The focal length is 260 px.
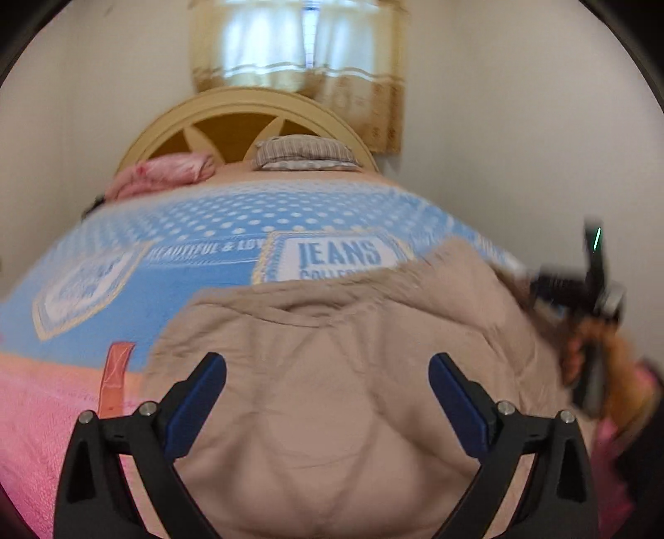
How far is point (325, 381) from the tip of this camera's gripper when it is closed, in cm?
10.8

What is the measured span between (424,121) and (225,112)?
4.642ft

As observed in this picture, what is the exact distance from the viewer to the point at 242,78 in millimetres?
1155

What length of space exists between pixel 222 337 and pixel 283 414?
115 mm

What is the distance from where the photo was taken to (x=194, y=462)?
0.140m

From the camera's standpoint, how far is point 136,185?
87.1 cm

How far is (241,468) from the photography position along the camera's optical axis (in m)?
0.144

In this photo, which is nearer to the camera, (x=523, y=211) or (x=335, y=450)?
(x=335, y=450)

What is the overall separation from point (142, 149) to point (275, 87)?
3.137 ft

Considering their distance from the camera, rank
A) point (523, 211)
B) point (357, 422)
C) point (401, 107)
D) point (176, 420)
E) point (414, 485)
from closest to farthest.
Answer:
point (176, 420), point (414, 485), point (357, 422), point (523, 211), point (401, 107)

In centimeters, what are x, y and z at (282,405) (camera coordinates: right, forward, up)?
(-3.7, 19.8, -10.5)

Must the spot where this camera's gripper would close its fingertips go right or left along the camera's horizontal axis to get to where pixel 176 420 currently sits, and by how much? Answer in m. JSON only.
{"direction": "left", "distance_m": 0.045}

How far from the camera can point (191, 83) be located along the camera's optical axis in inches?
42.41

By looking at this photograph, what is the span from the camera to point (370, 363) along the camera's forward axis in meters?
0.241

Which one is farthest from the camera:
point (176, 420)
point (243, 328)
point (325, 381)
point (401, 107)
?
point (401, 107)

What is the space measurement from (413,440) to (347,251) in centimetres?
38.9

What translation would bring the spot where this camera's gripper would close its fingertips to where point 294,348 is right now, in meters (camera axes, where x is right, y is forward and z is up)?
(-0.031, 0.124, -0.033)

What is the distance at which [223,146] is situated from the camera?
1338 millimetres

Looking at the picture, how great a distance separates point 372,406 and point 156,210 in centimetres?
83.3

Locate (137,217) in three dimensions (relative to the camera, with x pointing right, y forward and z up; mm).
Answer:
(-600, 630, 209)

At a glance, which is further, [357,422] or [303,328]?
[303,328]

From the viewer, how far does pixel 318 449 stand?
0.166 metres

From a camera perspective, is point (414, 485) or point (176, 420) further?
point (414, 485)

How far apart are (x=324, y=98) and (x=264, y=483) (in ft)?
5.944

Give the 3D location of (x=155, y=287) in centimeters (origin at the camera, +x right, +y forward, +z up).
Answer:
(-28.6, 35.9, -0.8)

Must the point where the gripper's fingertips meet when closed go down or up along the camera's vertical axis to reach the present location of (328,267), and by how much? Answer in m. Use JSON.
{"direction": "up", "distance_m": 0.063}

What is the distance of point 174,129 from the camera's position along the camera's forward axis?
1180mm
